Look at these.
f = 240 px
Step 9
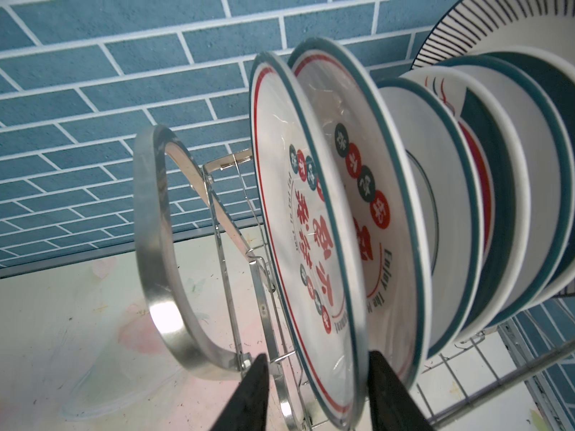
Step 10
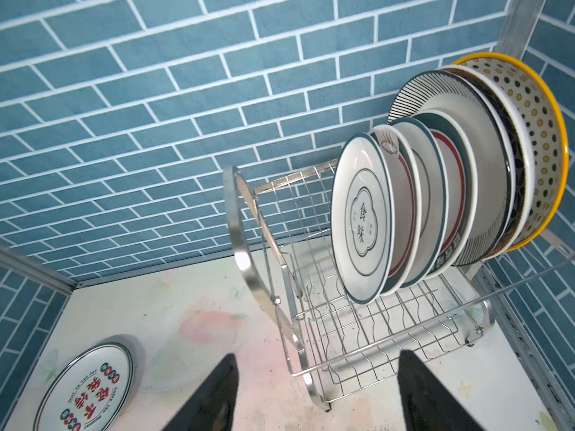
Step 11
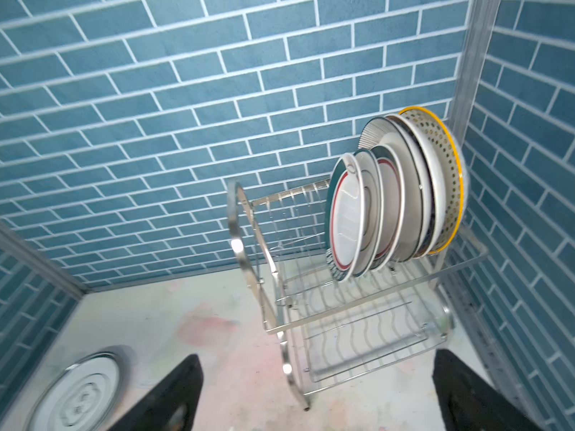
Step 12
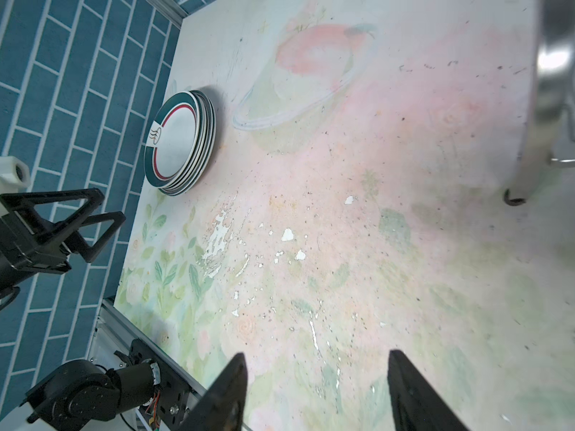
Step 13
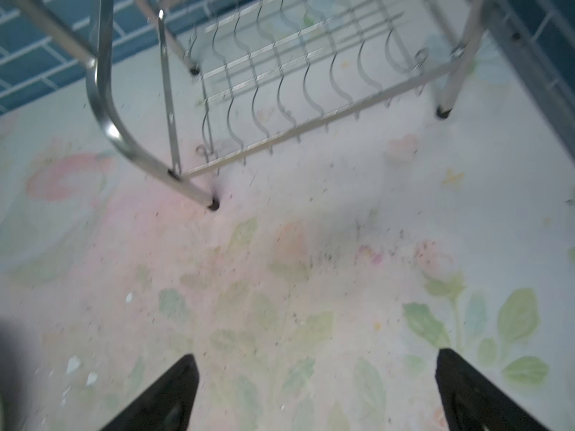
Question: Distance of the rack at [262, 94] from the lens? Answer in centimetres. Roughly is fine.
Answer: 37

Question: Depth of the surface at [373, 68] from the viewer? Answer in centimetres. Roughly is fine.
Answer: 33

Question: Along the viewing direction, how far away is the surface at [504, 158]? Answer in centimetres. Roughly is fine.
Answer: 25

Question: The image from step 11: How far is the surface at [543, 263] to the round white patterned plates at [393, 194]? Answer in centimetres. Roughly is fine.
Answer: 32

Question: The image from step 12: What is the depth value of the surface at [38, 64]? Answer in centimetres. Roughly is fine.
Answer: 54

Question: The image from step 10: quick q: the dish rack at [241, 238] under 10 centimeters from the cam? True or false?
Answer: False

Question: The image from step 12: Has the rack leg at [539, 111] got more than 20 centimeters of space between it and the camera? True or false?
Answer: False

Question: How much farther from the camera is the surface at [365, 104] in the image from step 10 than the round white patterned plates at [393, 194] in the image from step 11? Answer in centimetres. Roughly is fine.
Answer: 16

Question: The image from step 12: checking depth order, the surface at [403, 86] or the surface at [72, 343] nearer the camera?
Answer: surface at [403, 86]

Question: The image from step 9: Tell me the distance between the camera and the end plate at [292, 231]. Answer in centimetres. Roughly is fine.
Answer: 19

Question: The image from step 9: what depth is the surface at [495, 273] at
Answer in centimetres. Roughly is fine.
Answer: 11

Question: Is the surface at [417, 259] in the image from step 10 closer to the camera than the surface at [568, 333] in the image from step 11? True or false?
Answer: True

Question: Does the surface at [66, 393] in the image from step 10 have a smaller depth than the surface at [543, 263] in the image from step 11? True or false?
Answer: False

